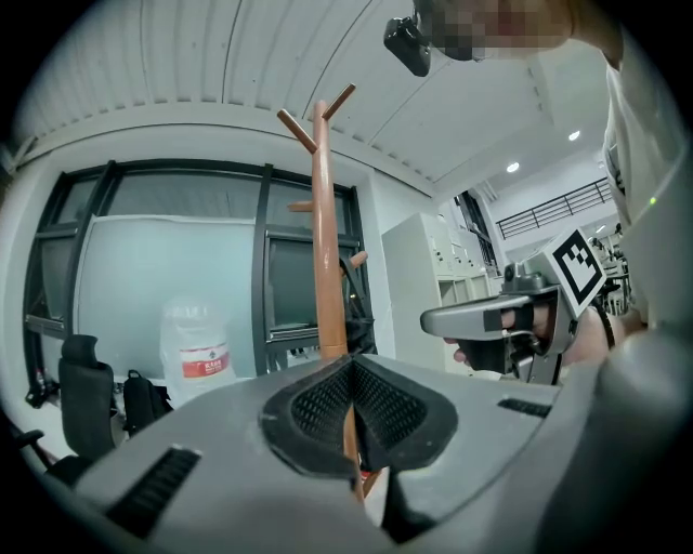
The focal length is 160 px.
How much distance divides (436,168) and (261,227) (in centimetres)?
228.9

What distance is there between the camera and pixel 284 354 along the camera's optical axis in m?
1.164

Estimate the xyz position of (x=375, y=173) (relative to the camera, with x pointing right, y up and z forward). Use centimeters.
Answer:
(29.5, 112.3, 162.1)

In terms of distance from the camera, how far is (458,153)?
1.542 metres

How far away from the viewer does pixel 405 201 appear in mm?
1777

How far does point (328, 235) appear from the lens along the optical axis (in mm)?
204

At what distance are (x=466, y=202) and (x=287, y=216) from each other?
5975mm

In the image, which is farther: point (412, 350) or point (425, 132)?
point (425, 132)

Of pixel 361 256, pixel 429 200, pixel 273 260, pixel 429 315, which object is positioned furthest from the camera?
pixel 429 200

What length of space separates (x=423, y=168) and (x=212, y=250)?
8.372ft

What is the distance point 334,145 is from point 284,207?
2.550 feet

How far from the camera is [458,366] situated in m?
0.911

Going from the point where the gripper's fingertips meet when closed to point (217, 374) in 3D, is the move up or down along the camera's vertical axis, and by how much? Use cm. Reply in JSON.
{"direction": "down", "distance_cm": 31.0}

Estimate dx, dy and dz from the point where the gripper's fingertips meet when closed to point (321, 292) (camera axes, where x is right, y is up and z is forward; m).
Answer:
(-0.040, 0.033, 0.081)

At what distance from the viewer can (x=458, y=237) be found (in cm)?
128.9

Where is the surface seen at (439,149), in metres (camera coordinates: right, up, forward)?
(1.097, 1.524, 1.542)

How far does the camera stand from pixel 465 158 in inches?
63.23

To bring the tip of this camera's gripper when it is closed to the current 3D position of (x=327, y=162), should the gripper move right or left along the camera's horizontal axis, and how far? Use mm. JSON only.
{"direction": "left", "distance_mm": 41}

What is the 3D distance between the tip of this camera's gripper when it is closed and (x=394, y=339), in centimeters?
126.7

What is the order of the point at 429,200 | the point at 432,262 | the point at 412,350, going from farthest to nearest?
the point at 429,200 > the point at 412,350 > the point at 432,262

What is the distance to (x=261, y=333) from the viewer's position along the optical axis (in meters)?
0.983

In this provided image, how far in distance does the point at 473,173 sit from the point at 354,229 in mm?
1768

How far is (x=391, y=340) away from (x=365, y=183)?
1569mm

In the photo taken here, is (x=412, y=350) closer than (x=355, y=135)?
Yes

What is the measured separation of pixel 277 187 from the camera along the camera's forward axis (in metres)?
1.469

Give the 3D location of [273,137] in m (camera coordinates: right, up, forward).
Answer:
(-0.637, 1.172, 1.076)

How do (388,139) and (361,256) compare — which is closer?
(361,256)
